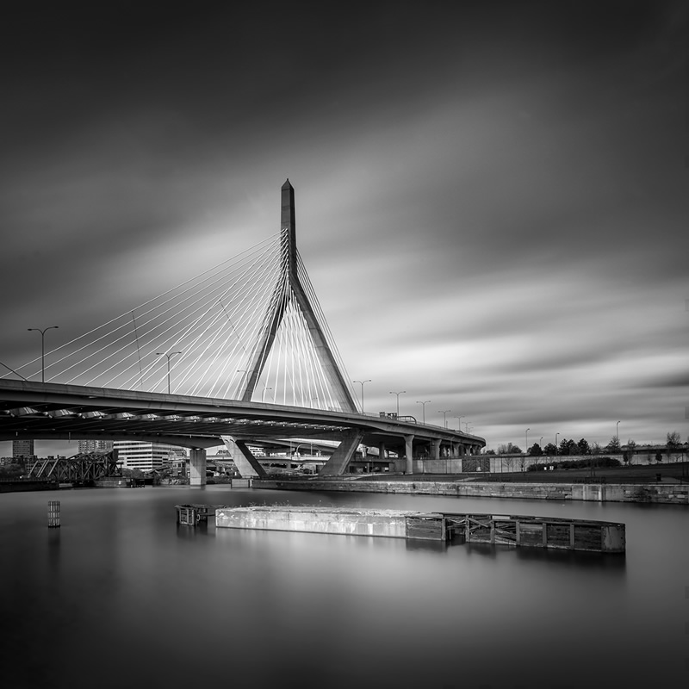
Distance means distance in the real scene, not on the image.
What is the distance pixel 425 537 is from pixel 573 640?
16.0 metres

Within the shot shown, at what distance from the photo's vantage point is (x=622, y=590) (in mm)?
22906

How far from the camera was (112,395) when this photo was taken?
56969 millimetres

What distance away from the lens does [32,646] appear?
17375 millimetres

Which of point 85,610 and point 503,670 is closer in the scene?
point 503,670

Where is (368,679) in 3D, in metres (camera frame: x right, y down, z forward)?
(0.54, 7.56, 14.96)

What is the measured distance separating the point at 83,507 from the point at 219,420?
17469 mm

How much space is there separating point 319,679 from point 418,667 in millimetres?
2430

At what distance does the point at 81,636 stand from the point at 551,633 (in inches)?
511

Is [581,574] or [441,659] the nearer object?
[441,659]

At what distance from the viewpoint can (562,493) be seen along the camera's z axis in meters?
58.3

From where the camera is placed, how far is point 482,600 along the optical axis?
2184cm

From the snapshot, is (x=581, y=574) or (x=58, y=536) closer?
(x=581, y=574)

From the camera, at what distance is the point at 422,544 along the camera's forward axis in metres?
32.5

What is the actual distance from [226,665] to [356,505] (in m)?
41.7

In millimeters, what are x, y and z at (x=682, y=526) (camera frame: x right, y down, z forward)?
(19626, 10576, 38438)

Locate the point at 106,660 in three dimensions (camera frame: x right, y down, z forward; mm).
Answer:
(-5924, 7852, 16469)

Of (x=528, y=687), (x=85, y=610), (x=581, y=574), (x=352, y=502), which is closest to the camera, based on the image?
(x=528, y=687)

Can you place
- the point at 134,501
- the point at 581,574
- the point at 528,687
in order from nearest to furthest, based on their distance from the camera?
the point at 528,687
the point at 581,574
the point at 134,501

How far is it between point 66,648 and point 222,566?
11434mm

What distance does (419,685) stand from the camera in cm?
1457

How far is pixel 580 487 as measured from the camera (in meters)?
56.9

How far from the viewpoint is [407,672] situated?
50.6 feet
